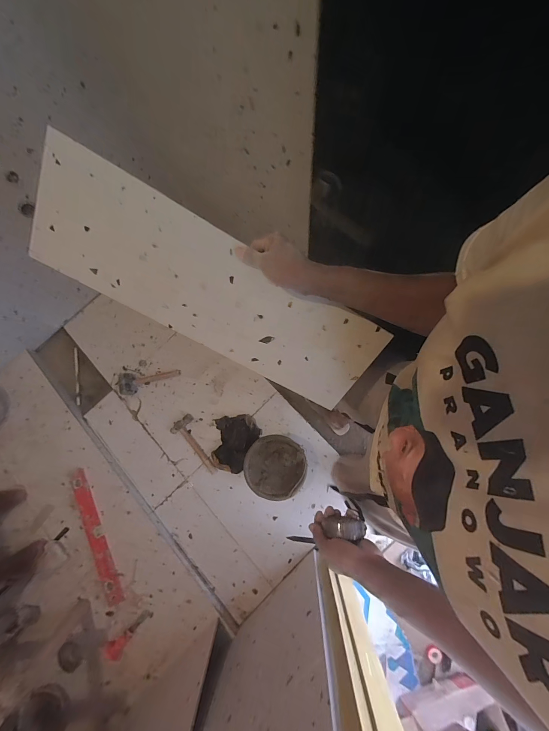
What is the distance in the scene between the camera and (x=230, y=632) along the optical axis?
3.745 ft

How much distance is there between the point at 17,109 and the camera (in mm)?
875

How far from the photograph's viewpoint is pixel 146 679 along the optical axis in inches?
44.02

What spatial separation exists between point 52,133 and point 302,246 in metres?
0.676

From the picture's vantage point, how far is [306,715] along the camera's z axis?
0.555m

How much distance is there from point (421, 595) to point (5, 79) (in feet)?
5.130

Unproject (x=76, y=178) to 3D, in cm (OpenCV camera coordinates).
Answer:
(-28.1, -26.6, 40.7)

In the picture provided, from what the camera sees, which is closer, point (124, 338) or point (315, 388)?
point (315, 388)

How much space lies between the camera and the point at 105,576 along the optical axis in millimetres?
1200

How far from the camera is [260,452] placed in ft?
3.976

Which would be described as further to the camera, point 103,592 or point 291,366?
point 103,592

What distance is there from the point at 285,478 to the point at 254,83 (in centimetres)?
119.0

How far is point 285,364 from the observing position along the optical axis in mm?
542

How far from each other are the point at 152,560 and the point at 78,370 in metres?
0.999

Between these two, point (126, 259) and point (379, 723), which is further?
point (379, 723)

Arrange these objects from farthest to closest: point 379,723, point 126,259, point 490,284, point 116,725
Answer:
point 116,725, point 379,723, point 126,259, point 490,284

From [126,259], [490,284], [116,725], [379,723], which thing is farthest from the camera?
[116,725]

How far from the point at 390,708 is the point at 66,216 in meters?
1.079

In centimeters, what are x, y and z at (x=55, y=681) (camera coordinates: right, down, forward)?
(-88.7, 127.8, 116.0)

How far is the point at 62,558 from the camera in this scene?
4.026 feet

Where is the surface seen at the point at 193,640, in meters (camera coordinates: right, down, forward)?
(-0.313, 1.066, 1.111)

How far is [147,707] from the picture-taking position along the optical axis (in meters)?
0.971

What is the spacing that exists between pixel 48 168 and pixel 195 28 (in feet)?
1.486
